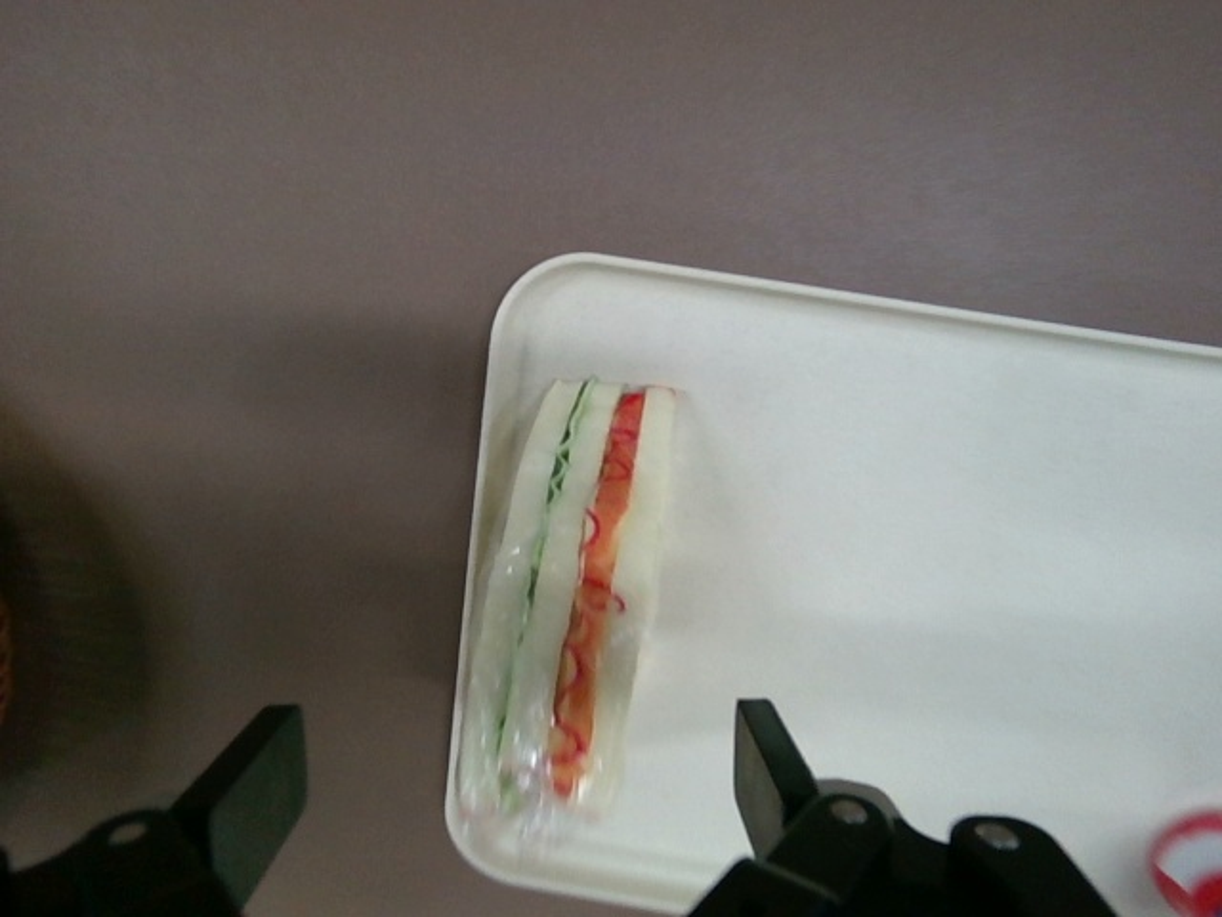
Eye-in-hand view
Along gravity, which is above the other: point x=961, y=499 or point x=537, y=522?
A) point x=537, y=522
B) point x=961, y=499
A
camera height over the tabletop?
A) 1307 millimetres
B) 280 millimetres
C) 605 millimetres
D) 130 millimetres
B
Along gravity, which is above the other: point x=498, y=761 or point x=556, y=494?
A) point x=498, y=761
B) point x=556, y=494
A
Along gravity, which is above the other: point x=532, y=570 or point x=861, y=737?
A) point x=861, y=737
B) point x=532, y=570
B
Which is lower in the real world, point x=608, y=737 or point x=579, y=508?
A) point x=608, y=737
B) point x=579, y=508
B
